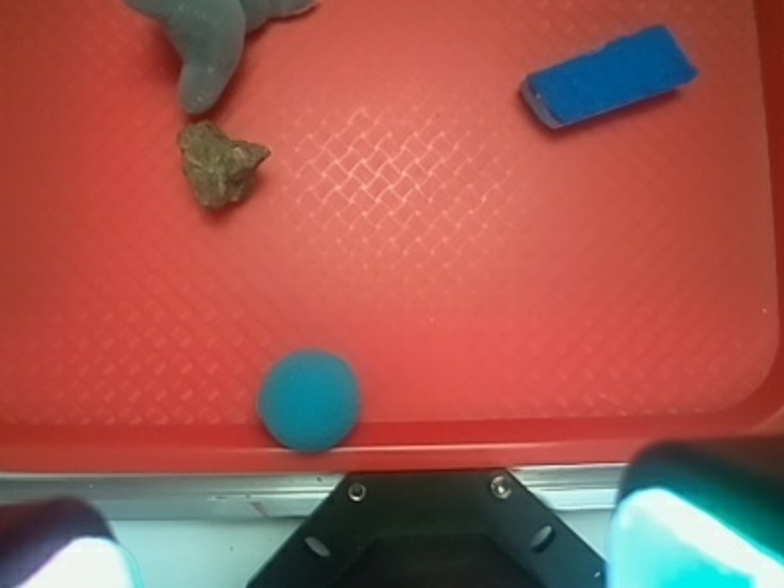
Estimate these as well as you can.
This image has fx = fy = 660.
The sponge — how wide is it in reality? 2.8 centimeters
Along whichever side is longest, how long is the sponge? 7.4 centimeters
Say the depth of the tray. 28.5 centimeters
